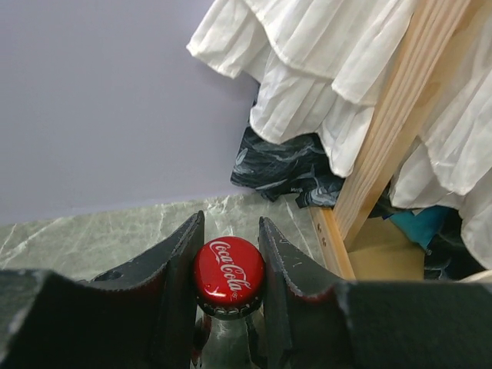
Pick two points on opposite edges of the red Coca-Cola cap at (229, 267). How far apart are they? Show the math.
Actual size: about 2.8 cm
Edge pixels: (229, 236), (229, 315)
Apparent size = 315 - 236 = 79 px
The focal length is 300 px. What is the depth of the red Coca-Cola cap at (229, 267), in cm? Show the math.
Depth = focal length * actual size / apparent size = 300 * 2.8 / 79 = 10.6 cm
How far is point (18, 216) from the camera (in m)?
0.458
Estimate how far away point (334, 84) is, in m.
0.257
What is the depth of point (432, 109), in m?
0.228
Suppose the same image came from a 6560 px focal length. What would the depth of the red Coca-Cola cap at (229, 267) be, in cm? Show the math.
Depth = focal length * actual size / apparent size = 6560 * 2.8 / 79 = 232.5 cm
